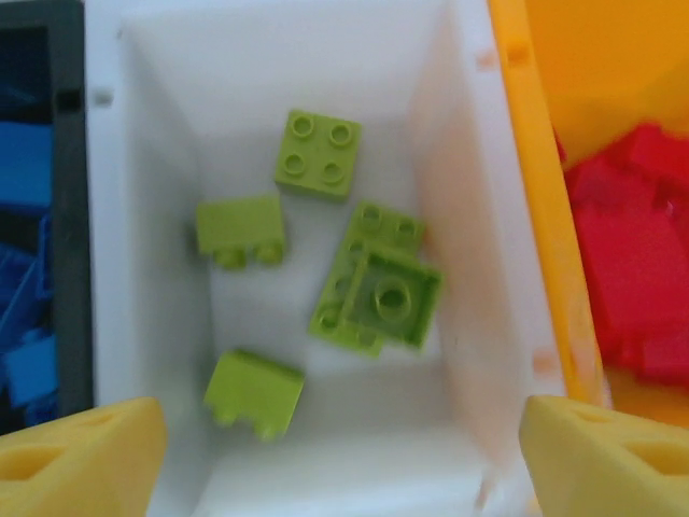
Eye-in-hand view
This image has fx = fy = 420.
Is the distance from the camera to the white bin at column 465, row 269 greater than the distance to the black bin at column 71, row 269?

Yes.

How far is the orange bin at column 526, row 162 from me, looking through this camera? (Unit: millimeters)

119 millimeters.

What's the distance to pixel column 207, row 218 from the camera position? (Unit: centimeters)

16 centimeters.

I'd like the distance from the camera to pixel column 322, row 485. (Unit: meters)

0.14 meters.

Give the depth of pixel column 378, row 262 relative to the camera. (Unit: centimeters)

16 centimeters.

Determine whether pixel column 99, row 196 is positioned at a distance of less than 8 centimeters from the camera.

No.

